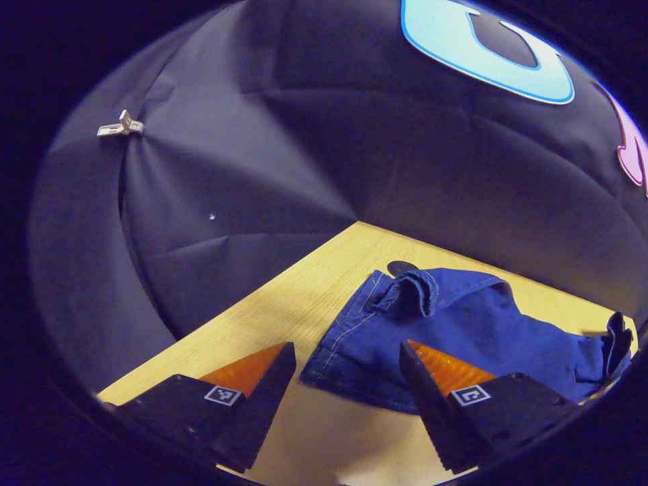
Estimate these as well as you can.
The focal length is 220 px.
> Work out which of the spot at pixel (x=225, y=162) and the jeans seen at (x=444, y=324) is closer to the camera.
The jeans seen at (x=444, y=324).
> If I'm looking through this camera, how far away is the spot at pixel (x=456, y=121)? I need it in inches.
Around 8.0 inches.
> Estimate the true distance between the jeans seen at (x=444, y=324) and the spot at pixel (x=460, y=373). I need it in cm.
Around 13.6 centimetres.
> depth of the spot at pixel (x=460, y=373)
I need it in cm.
Around 7.7 centimetres.
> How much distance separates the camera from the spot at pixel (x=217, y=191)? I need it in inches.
Around 15.5 inches.
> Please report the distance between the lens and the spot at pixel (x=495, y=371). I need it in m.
Around 0.134 metres.
